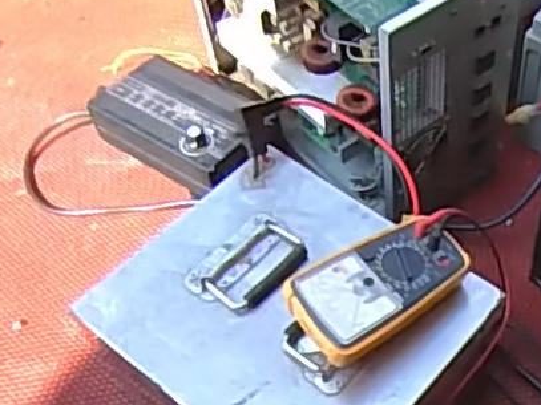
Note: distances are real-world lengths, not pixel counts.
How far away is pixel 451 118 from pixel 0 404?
0.576 m

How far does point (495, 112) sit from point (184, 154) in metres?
0.379

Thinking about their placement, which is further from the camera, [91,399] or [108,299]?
[91,399]

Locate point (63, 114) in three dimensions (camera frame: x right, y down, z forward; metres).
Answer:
(-0.276, -0.119, 1.168)

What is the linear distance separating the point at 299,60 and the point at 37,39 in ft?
1.603

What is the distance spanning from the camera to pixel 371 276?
695 mm

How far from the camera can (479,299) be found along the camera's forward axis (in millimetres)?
720

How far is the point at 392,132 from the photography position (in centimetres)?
83.3

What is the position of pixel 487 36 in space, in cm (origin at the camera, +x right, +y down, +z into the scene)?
(22.9, -17.7, 82.9)

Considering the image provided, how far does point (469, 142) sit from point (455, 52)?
0.155 metres

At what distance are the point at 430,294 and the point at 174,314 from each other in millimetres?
236

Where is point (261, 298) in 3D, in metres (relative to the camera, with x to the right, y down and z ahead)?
(-0.007, 0.090, 0.758)

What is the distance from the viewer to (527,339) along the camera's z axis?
87.2 centimetres

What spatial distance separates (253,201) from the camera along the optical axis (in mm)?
826

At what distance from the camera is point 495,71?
88.6cm

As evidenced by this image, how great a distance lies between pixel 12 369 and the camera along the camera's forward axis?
3.057ft

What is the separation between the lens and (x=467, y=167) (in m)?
0.949

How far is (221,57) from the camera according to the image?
115.2 centimetres

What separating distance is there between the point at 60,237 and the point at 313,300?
46.7 cm
